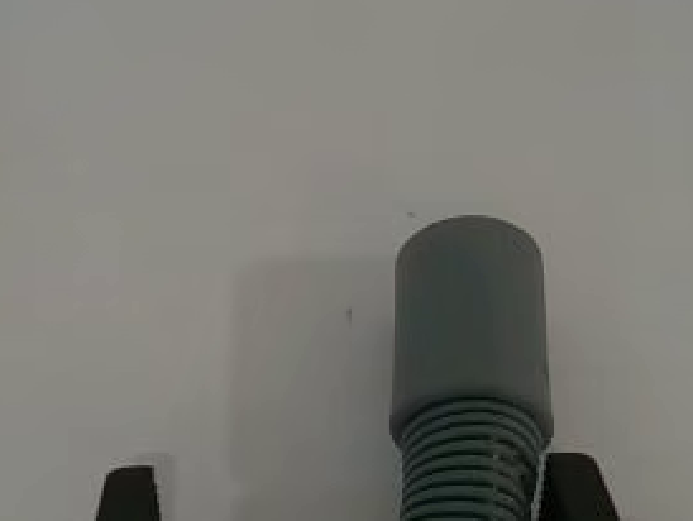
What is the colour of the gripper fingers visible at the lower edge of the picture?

Black

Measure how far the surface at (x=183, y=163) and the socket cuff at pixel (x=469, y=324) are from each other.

0.096m

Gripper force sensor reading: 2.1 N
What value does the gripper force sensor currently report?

2.1 N

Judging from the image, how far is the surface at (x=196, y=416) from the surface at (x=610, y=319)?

0.085m

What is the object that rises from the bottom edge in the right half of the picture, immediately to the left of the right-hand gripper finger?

It is a ribbed hose with a smooth cylindrical end.

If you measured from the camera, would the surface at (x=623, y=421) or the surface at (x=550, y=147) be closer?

the surface at (x=623, y=421)

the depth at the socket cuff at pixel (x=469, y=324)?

0.162m

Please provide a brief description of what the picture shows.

The picture shows the end of a grey corrugated hose with a smooth cylindrical cuff against a plain pale surface, with two dark gripper fingers at the lower edge.

